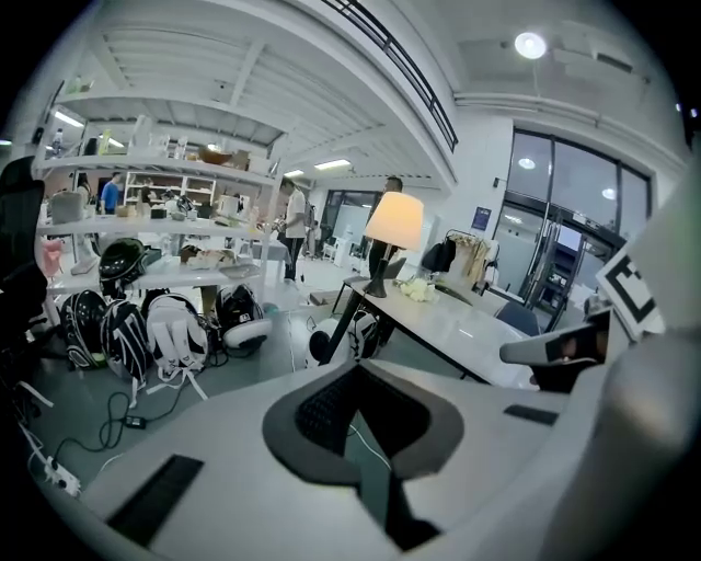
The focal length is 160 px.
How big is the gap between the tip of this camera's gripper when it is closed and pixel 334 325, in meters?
0.870

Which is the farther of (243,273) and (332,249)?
(332,249)

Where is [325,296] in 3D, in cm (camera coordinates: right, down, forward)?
(-40.8, 23.5, 254.7)

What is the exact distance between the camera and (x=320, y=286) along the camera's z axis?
307.2cm

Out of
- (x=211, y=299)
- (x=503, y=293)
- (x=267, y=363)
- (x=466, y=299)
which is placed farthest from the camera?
(x=503, y=293)

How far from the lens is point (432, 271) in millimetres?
3069

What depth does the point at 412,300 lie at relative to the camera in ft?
2.165

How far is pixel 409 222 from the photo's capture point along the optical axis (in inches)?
19.61

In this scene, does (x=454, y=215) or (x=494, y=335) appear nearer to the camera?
(x=494, y=335)

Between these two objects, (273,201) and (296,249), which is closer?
(273,201)

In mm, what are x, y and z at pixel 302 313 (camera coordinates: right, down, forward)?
(-509, 338, 1664)

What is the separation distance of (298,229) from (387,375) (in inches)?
101.89

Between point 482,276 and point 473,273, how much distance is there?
167mm

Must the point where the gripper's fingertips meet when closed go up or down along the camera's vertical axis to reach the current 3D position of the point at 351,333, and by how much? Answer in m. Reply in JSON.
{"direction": "down", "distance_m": 0.254}

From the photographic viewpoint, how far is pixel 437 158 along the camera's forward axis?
2200mm

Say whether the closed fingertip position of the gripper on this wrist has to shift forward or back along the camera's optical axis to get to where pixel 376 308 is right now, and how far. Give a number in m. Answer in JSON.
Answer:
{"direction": "forward", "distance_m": 0.447}

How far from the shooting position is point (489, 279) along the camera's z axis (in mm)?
2394

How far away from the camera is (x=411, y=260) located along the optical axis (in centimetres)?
328.4

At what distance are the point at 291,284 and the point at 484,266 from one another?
323.0 centimetres

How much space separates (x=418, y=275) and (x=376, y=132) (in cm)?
270.6

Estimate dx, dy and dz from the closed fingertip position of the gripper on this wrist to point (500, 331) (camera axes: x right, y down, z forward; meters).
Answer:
(0.649, 0.170, 0.471)

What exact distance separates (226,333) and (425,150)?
9.971 feet

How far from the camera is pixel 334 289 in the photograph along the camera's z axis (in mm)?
3083

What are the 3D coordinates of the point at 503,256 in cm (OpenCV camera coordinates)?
(298.6, -48.2, 261.3)

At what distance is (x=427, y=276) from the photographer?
10.641ft

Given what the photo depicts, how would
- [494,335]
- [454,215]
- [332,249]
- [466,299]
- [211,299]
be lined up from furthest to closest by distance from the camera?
[332,249] > [454,215] > [466,299] > [211,299] > [494,335]

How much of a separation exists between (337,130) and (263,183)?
2385mm
